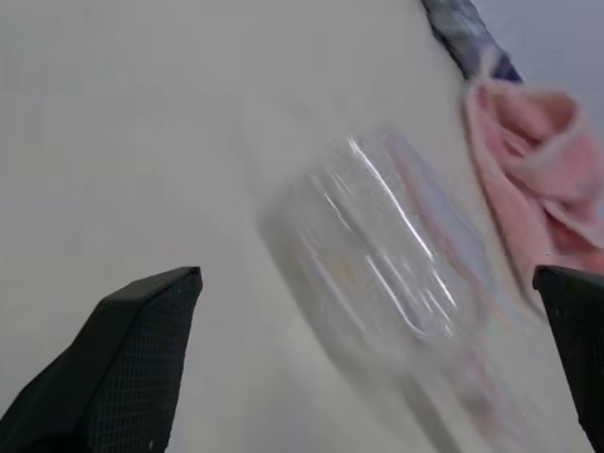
Measured from the camera, the farther of the spot at pixel column 447, row 27 and the spot at pixel column 352, row 261 is the spot at pixel column 447, row 27.
Measured from the camera, the farther of the spot at pixel column 536, row 200 and the spot at pixel column 292, row 137 is the spot at pixel column 536, row 200.
Measured from the camera, the farther of the spot at pixel column 244, row 147 and the spot at pixel column 600, row 412 is the spot at pixel column 244, row 147.
The range from the camera to the spot at pixel column 415, row 425 is 22 cm.
